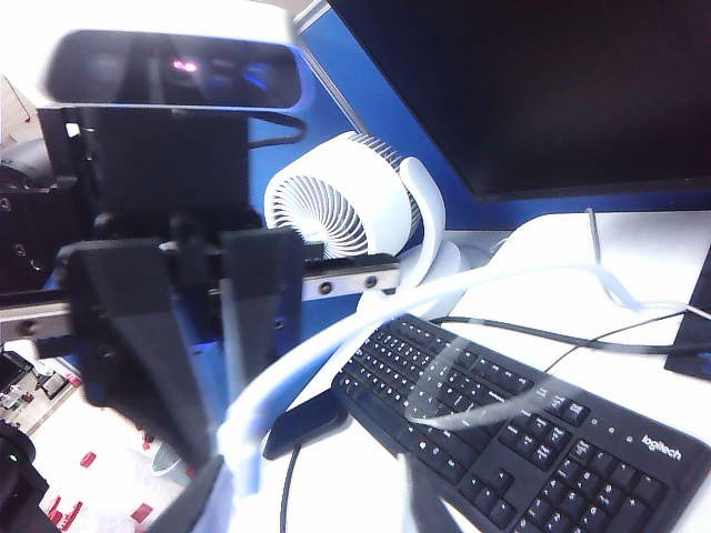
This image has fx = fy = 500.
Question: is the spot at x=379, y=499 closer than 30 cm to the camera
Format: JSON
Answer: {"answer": false}

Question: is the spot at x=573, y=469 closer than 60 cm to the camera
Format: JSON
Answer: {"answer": true}

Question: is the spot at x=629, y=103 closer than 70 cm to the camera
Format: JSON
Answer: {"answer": true}

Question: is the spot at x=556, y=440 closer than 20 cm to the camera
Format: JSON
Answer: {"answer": false}

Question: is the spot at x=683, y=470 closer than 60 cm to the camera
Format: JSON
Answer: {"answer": true}

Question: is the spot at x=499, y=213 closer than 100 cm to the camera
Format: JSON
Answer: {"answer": true}

